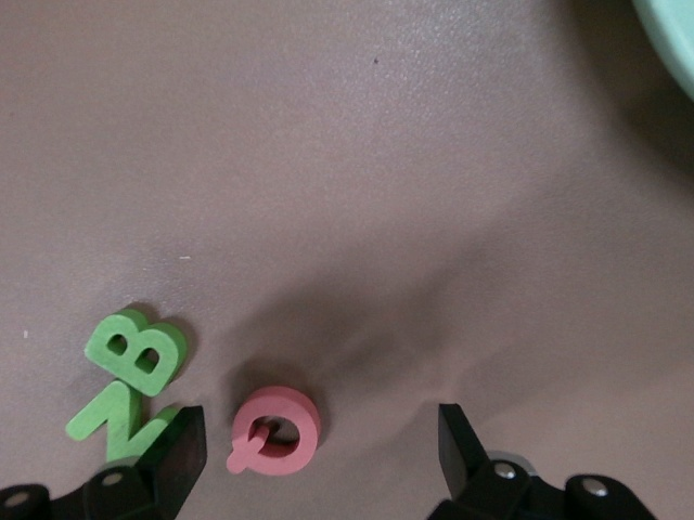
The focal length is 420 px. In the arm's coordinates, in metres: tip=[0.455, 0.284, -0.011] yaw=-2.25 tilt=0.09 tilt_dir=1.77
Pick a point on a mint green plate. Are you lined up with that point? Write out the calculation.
Mint green plate: pixel (666, 18)
Going straight down, the gripper lands at: (321, 414)
Offset right in the picture ≈ 0.092 m
Offset up in the picture ≈ 0.128 m
Picture right, in the arm's axes = (cos(yaw), sin(yaw)) = (cos(-2.25), sin(-2.25)) = (-0.628, -0.778)
Picture up, in the arm's axes = (-sin(yaw), cos(yaw)) = (0.778, -0.628)
Move = offset right × picture right + offset up × picture up = 0.092 × (-0.628, -0.778) + 0.128 × (0.778, -0.628) = (0.042, -0.152) m
Goal = tip + move = (0.455, 0.284) + (0.042, -0.152) = (0.497, 0.132) m
Length of the move = √(0.042² + (-0.152)²) = 0.158 m
Lined up (within 0.02 m)? 0.158 ≥ 0.02, so no
